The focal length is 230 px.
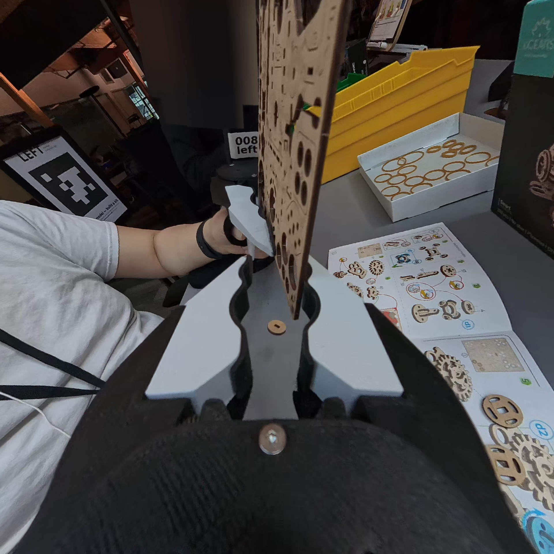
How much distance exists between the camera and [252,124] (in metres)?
0.238

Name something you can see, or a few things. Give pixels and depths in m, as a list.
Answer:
- small round wooden disc (276,326): 0.274 m
- wooden parts sheet (295,150): 0.097 m
- open instruction booklet (419,284): 0.224 m
- grey worktop (338,209): 0.399 m

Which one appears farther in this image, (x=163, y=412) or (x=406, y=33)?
(x=406, y=33)

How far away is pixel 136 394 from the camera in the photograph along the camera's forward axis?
0.063 meters

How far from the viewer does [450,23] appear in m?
2.684

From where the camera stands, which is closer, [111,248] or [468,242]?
[468,242]

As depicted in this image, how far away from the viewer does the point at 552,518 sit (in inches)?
4.74

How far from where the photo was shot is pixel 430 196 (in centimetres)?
29.3

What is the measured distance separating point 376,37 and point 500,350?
128.4 centimetres

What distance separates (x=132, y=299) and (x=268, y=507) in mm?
2463

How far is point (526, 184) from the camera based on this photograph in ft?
0.675

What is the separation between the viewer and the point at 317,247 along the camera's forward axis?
35.6 cm

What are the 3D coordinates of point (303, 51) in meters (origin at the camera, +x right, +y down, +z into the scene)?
(0.009, -0.075, 0.077)

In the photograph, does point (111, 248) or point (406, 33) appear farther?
point (406, 33)

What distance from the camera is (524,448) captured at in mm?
140

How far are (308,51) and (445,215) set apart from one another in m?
0.296

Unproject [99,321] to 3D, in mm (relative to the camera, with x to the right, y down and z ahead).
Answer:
(-266, 66, 349)

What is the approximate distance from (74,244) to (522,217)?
0.583m
